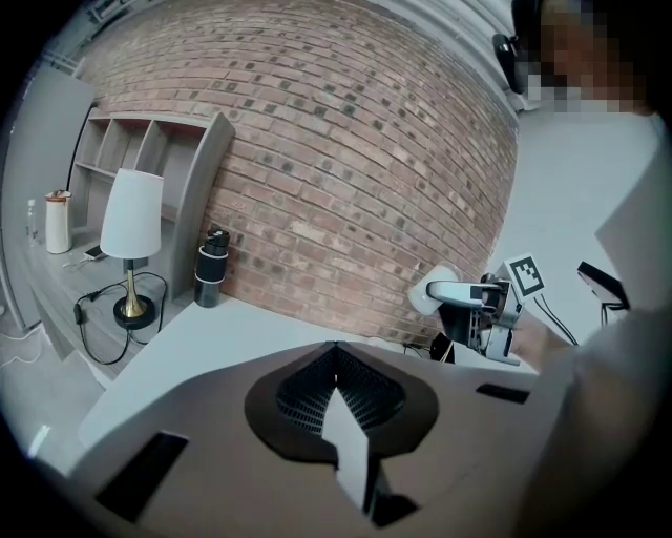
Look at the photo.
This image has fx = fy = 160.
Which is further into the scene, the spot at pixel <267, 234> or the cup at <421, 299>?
The spot at pixel <267, 234>
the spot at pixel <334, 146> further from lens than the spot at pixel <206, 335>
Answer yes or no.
Yes
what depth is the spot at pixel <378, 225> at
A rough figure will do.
Roughly 0.57 m
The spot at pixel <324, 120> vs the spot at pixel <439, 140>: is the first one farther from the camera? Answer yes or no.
No
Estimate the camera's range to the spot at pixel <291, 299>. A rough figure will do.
Roughly 0.60 m
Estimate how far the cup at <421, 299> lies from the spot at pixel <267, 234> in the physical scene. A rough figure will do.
Roughly 0.49 m
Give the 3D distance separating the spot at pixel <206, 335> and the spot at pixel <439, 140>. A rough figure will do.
Roughly 1.10 m
